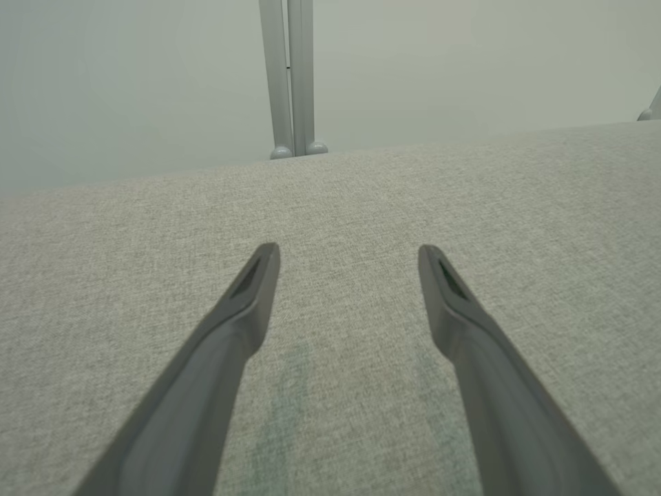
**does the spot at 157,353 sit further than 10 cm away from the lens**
Yes

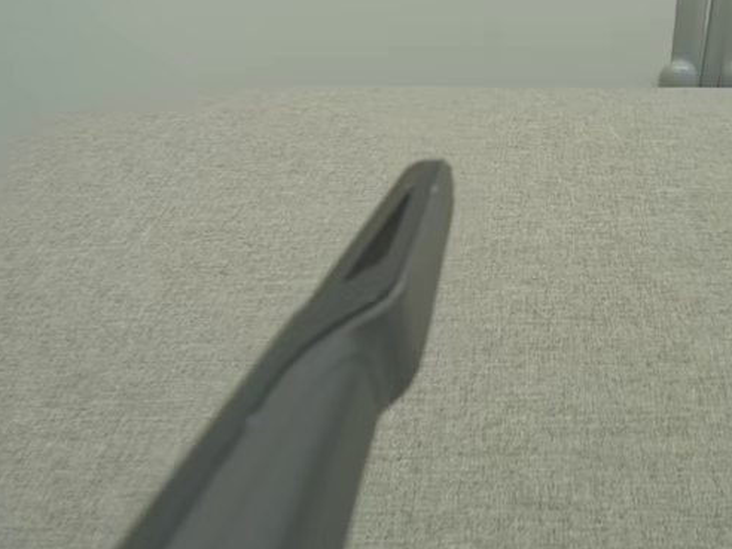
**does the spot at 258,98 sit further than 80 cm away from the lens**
No

